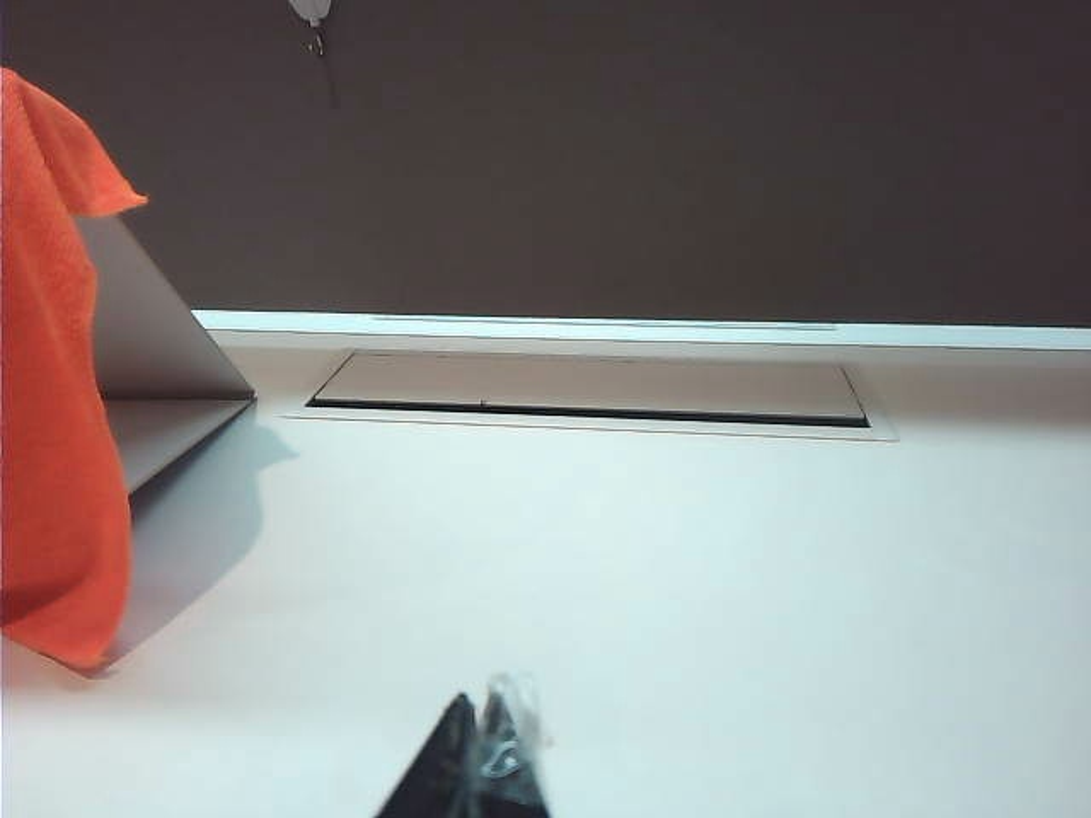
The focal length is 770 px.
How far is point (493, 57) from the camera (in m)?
0.531
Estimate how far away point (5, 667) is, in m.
0.319
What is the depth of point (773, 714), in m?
0.293
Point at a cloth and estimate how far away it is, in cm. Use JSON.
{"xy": [65, 498], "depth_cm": 33.2}
